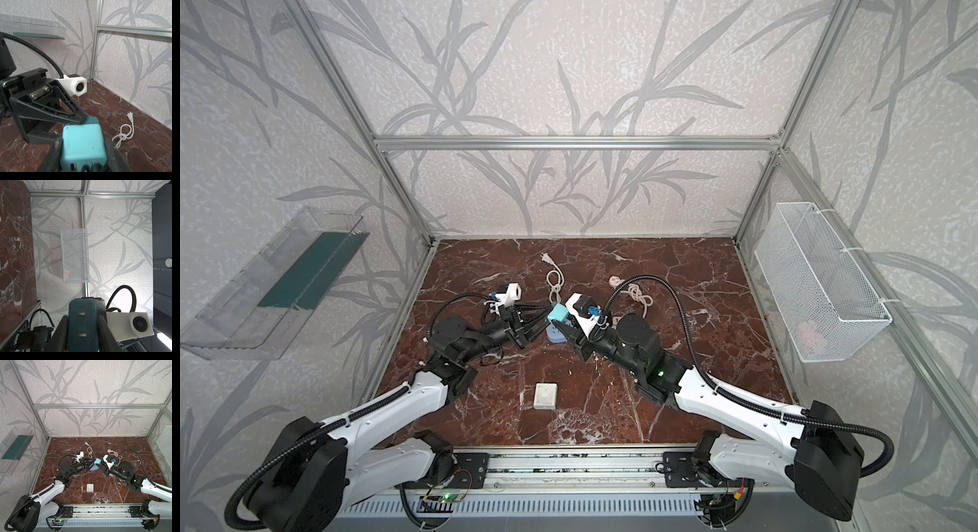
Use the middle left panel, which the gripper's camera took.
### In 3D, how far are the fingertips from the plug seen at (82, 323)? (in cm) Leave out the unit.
1.0

